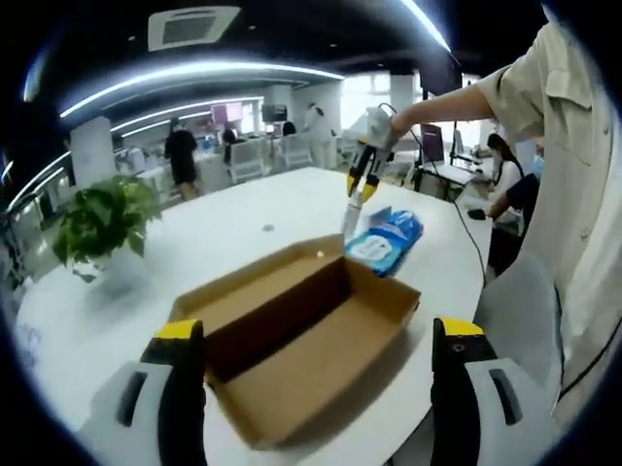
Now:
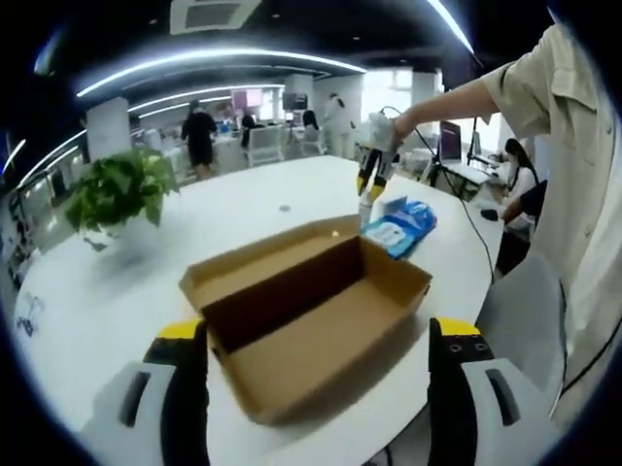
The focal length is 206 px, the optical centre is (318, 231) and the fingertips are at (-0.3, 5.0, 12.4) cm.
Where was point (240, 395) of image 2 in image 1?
[238, 425]
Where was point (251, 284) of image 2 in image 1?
[238, 317]
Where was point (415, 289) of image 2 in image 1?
[405, 306]
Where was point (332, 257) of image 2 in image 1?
[318, 280]
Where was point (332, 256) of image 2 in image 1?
[318, 279]
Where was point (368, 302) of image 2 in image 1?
[359, 321]
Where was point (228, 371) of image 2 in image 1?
[225, 402]
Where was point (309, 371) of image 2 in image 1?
[306, 395]
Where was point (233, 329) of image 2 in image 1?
[226, 359]
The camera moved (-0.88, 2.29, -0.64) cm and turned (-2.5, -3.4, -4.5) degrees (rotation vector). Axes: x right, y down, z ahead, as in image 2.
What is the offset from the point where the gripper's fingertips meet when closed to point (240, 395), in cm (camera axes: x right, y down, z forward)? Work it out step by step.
In image 1: (238, 425)
Lens distortion: too large to triangulate
Depth by eye: about 13.7 cm
Right of the camera: about -7.5 cm
Down from the camera: about 15.5 cm
Offset = (right, down, depth) - fingertips = (-7.5, 15.5, 13.7) - (-0.3, 5.0, 12.4) = (-7.2, 10.5, 1.3) cm
Between the fingers? no
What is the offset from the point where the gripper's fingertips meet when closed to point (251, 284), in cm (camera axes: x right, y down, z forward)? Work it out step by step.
In image 1: (238, 317)
Lens distortion: too large to triangulate
Depth by eye: about 25.3 cm
Right of the camera: about -8.9 cm
Down from the camera: about 7.0 cm
Offset = (right, down, depth) - fingertips = (-8.9, 7.0, 25.3) - (-0.3, 5.0, 12.4) = (-8.6, 2.0, 12.9) cm
Between the fingers? no
